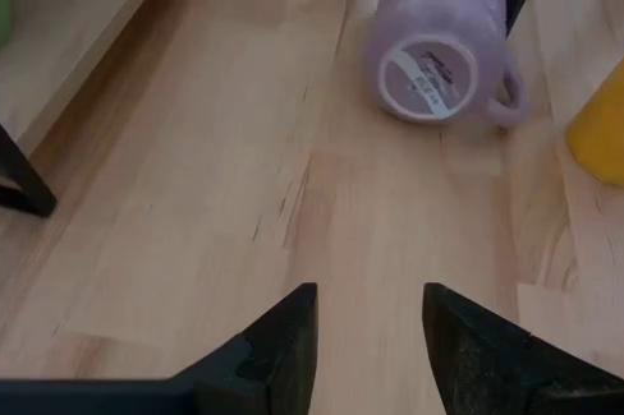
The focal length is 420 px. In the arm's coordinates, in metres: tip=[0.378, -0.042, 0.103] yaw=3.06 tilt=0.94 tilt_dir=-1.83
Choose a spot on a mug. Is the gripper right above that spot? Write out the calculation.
Mug: pixel (440, 63)
Going straight down, the gripper lands at: (310, 393)
Offset right in the picture ≈ 0.061 m
Offset up in the picture ≈ 0.176 m
Picture right, in the arm's axes = (cos(yaw), sin(yaw)) = (cos(3.06), sin(3.06)) = (-0.997, 0.082)
Picture up, in the arm's axes = (-sin(yaw), cos(yaw)) = (-0.082, -0.997)
Move = offset right × picture right + offset up × picture up = 0.061 × (-0.997, 0.082) + 0.176 × (-0.082, -0.997) = (-0.075, -0.170) m
Goal = tip + move = (0.378, -0.042) + (-0.075, -0.170) = (0.303, -0.212) m
Length of the move = √((-0.075)² + (-0.170)²) = 0.186 m
Lined up (within 0.02 m)? 0.186 ≥ 0.02, so no
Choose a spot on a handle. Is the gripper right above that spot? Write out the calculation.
Handle: pixel (508, 115)
Going straight down, the gripper lands at: (310, 393)
Offset right in the picture ≈ 0.132 m
Offset up in the picture ≈ 0.190 m
Picture right, in the arm's axes = (cos(yaw), sin(yaw)) = (cos(3.06), sin(3.06)) = (-0.997, 0.082)
Picture up, in the arm's axes = (-sin(yaw), cos(yaw)) = (-0.082, -0.997)
Move = offset right × picture right + offset up × picture up = 0.132 × (-0.997, 0.082) + 0.190 × (-0.082, -0.997) = (-0.147, -0.179) m
Goal = tip + move = (0.378, -0.042) + (-0.147, -0.179) = (0.231, -0.221) m
Length of the move = √((-0.147)² + (-0.179)²) = 0.232 m
Lined up (within 0.02 m)? 0.232 ≥ 0.02, so no
